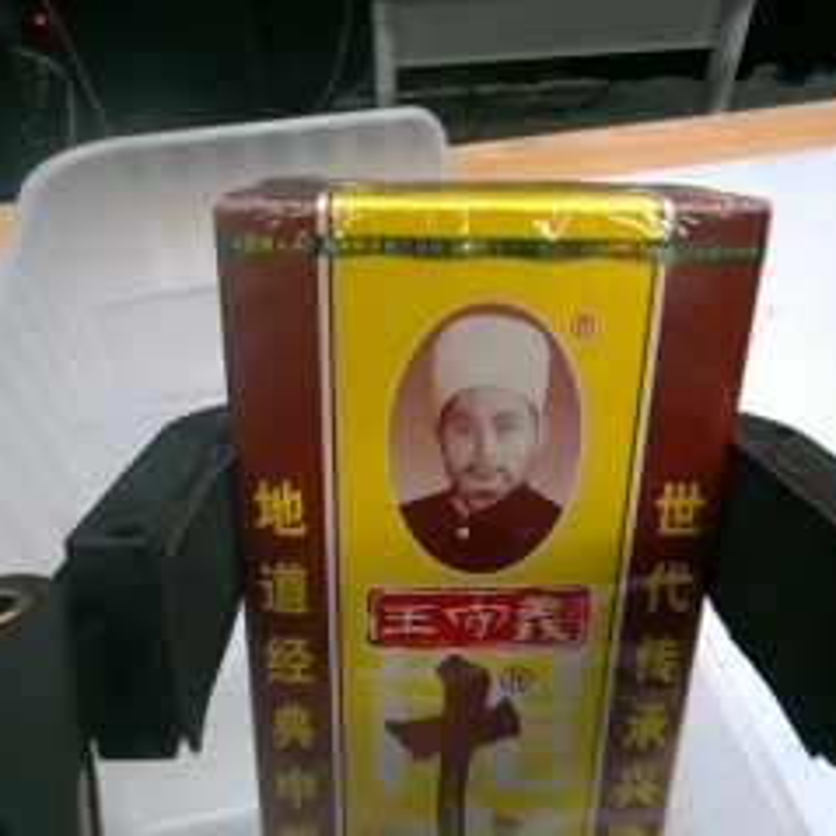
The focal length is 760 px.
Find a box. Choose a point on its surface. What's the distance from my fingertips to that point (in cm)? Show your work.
Where the fingertips would meet: pixel (463, 467), depth ≈ 11.4 cm
Box: pixel (487, 334), depth ≈ 7.9 cm
Forward = object depth - fingertip depth = 7.9 - 11.4 = -3.5 cm
Right of the fingertips ≈ 0.0 cm
Down from the fingertips ≈ -1.6 cm
Total distance = sqrt(forward^2 + right^2 + down^2) = sqrt((-3.5)^2 + 0.0^2 + (-1.6)^2) = 3.8 cm
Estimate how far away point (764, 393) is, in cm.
27.4
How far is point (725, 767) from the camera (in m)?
0.182
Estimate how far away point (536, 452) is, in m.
0.083
